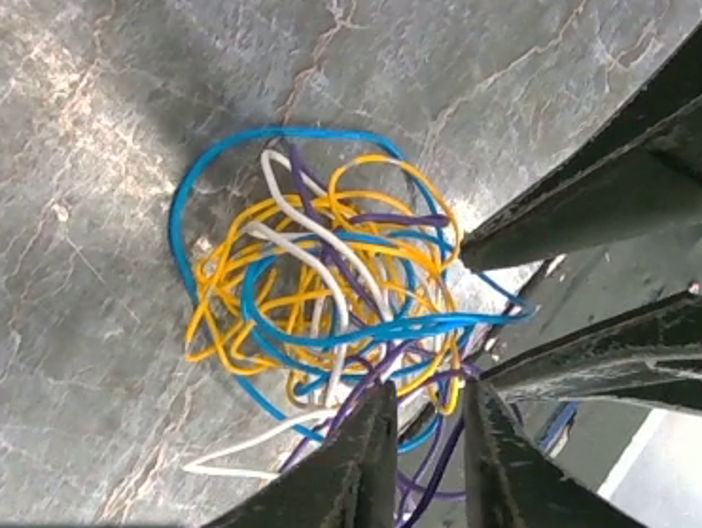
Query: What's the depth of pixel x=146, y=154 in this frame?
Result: The depth is 17.4cm.
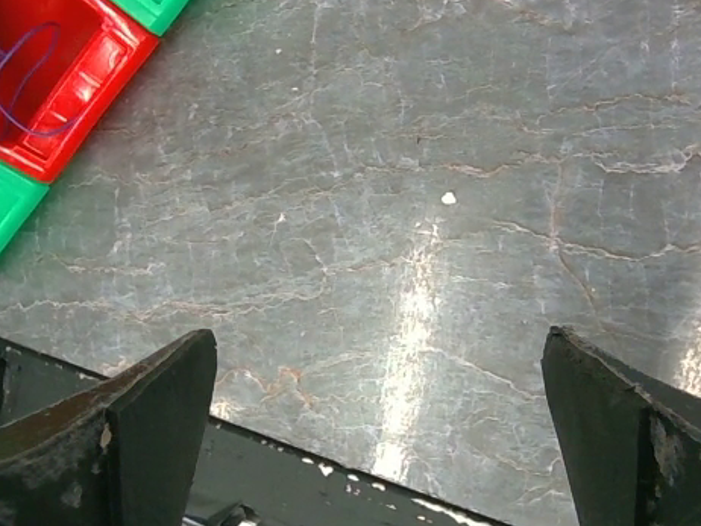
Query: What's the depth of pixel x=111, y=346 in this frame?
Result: The depth is 39.3cm.
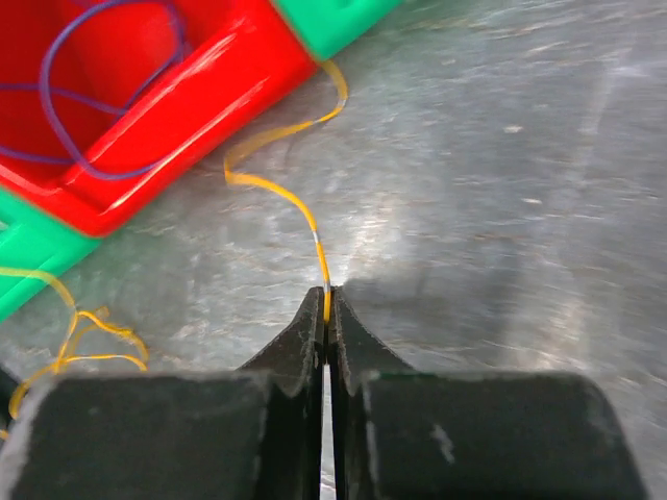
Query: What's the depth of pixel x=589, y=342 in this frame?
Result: The depth is 13.3cm.
